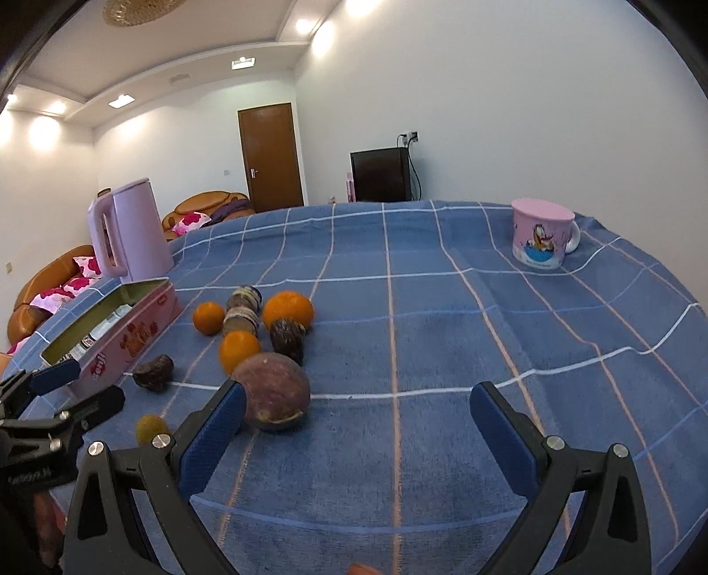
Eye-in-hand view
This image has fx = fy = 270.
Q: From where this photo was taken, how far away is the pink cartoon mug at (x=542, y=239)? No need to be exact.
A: 12 in.
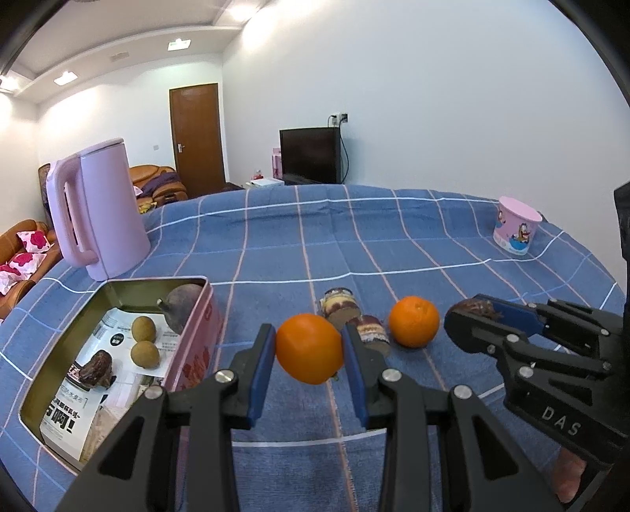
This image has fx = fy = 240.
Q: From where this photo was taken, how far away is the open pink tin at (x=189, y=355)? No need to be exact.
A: 6 in.
